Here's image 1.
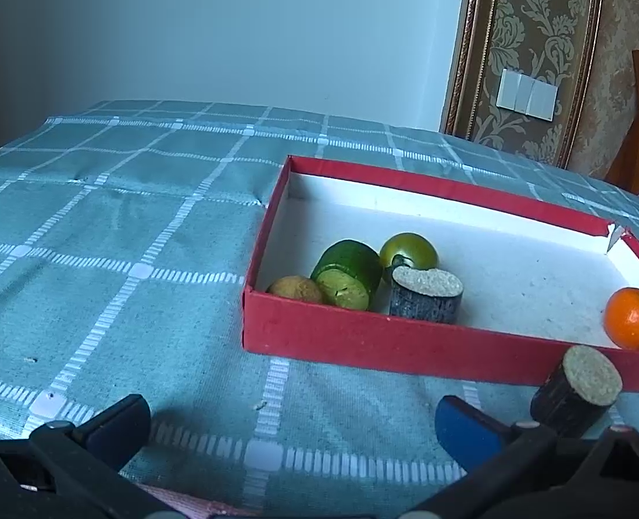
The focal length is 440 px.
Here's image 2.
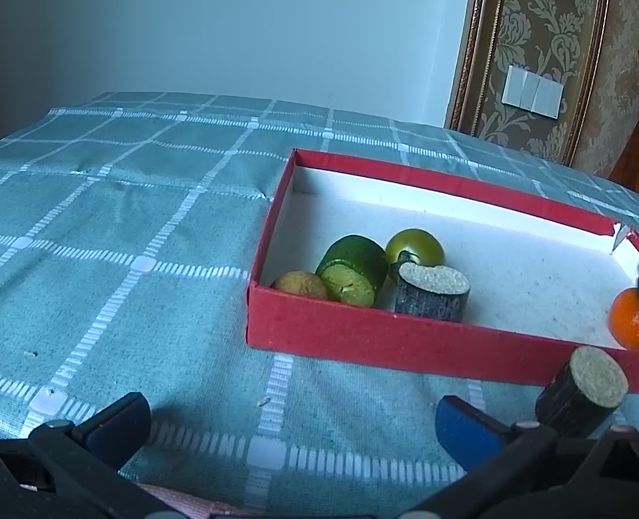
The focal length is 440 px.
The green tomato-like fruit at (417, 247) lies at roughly twenty-three centimetres from the camera.
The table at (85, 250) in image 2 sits twenty-three centimetres from the camera.
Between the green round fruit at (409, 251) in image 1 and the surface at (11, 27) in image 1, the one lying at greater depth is the surface at (11, 27) in image 1.
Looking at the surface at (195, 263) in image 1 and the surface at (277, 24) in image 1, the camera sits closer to the surface at (195, 263) in image 1.
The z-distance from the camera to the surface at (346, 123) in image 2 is fifty-eight centimetres.
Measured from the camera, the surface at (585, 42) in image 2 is eighty-one centimetres away.
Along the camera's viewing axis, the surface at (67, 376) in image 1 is sixteen centimetres out.
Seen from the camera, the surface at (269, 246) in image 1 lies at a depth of twenty-seven centimetres.
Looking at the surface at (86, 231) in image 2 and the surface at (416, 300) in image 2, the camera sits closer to the surface at (416, 300) in image 2.
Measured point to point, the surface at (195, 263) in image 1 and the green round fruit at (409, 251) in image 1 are twelve centimetres apart.
